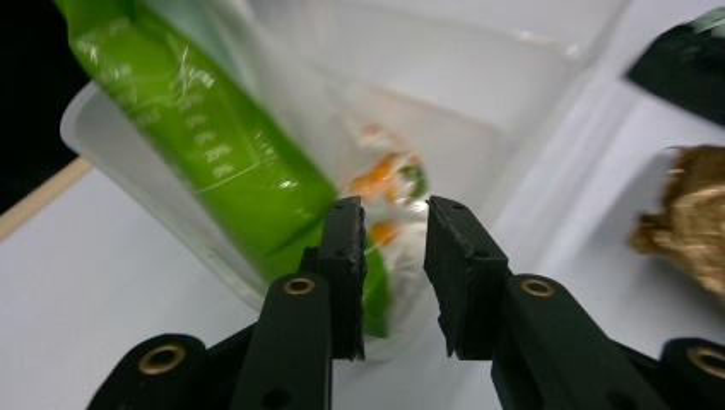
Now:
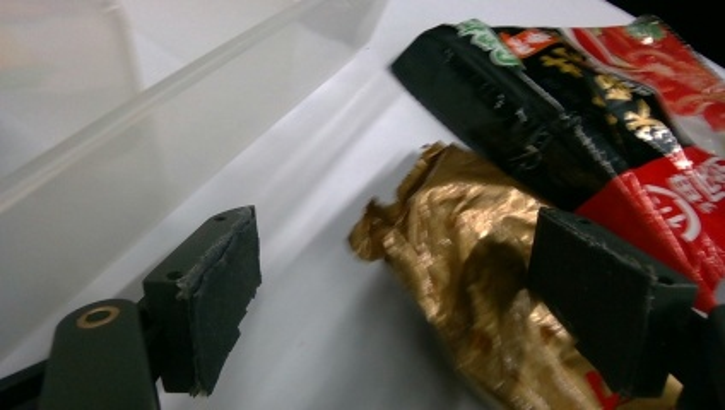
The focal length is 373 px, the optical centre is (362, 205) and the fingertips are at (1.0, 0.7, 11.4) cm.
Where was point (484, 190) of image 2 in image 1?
out of view
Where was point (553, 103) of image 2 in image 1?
out of view
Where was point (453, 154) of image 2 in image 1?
[711, 156]
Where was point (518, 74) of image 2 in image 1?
out of view
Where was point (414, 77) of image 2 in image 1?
[654, 78]
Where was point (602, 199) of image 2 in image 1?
out of view
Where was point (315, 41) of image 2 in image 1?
[575, 75]
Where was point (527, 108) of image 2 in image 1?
out of view
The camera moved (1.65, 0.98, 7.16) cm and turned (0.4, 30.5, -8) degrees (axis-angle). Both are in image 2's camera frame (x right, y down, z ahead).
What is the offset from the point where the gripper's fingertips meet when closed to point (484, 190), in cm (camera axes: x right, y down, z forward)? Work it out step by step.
In image 1: out of view, so can't triangulate
Depth by eye ~ 11.5 cm
Right of the camera = (x - centre x) * depth / focal length = (484 - 362) * 11.5 / 373 = 3.8 cm
Down from the camera = (y - centre y) * depth / focal length = (190 - 205) * 11.5 / 373 = -0.5 cm
Offset = (right, down, depth) - fingertips = (3.8, -0.5, 11.5) - (1.0, 0.7, 11.4) = (2.8, -1.2, 0.1) cm
Between the fingers? maybe
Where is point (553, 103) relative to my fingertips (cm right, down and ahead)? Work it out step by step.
In image 1: out of view, so can't triangulate
Depth by eye ~ 14.7 cm
Right of the camera = (x - centre x) * depth / focal length = (553 - 362) * 14.7 / 373 = 7.5 cm
Down from the camera = (y - centre y) * depth / focal length = (103 - 205) * 14.7 / 373 = -4.0 cm
Offset = (right, down, depth) - fingertips = (7.5, -4.0, 14.7) - (1.0, 0.7, 11.4) = (6.5, -4.7, 3.3) cm
Between the fingers? no
